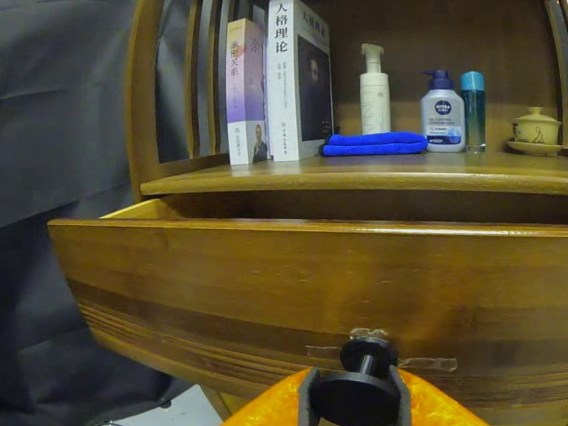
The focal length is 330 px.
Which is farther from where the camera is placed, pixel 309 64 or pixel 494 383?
pixel 309 64

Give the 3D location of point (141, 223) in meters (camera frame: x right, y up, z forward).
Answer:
(-0.085, -0.005, 0.182)

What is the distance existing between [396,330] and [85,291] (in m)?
0.250

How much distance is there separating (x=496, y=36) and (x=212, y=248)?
1.954ft

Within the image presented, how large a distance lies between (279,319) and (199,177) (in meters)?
0.210

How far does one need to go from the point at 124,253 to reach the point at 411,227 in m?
0.173

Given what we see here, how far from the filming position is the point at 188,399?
874 mm

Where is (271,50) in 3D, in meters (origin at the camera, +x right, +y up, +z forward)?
(-0.029, 0.237, 0.374)

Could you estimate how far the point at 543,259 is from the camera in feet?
0.319

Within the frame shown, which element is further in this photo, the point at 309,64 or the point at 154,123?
the point at 309,64

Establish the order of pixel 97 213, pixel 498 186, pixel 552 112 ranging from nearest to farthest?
1. pixel 498 186
2. pixel 552 112
3. pixel 97 213

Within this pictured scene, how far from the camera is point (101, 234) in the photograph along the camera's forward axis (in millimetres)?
202

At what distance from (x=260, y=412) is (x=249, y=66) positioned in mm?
430

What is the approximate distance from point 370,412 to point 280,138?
1.166 feet

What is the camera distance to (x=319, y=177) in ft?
0.819

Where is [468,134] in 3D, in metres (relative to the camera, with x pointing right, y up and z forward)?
(0.253, 0.136, 0.401)

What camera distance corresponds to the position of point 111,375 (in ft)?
2.656

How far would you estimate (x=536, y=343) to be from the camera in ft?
0.345

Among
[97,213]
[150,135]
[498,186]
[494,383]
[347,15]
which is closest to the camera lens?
[494,383]

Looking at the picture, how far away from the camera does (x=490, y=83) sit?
43.7 cm

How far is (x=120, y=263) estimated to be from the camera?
0.201 m

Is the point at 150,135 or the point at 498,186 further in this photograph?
the point at 150,135

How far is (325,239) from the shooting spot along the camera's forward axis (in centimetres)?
13.3
